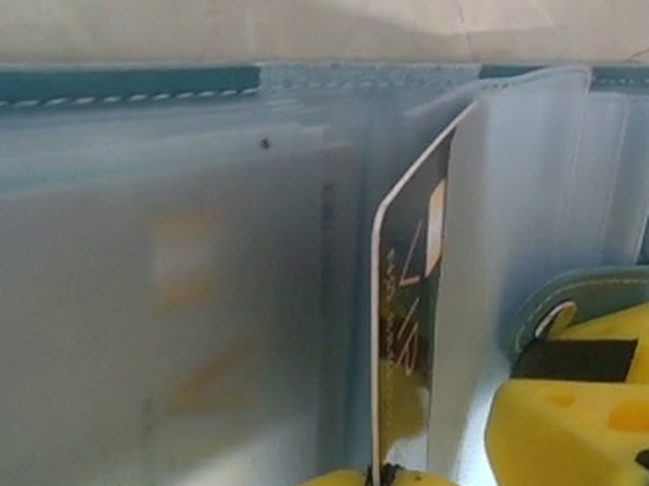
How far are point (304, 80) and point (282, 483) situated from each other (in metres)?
0.057

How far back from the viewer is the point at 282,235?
10.0cm

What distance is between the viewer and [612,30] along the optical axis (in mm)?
144

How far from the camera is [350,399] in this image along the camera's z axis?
0.385 feet

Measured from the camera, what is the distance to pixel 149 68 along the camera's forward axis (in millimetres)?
89

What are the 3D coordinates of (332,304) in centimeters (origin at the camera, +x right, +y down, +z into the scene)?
(0.1, 0.8, 10.9)

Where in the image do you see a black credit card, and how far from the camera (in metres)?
[413, 322], 0.112 metres

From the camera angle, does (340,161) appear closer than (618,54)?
Yes

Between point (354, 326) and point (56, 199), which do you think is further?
point (354, 326)

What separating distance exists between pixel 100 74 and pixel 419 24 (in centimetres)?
5.0

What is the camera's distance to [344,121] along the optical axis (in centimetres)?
10.3

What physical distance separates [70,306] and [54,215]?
10 millimetres

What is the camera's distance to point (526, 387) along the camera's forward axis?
0.129 meters

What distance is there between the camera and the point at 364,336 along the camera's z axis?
0.376 ft

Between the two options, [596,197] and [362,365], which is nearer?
[362,365]

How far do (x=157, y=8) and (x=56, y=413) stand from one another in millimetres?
47

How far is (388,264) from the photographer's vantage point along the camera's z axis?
101 mm

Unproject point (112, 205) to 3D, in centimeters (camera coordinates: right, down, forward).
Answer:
(-2.2, -0.4, 8.4)
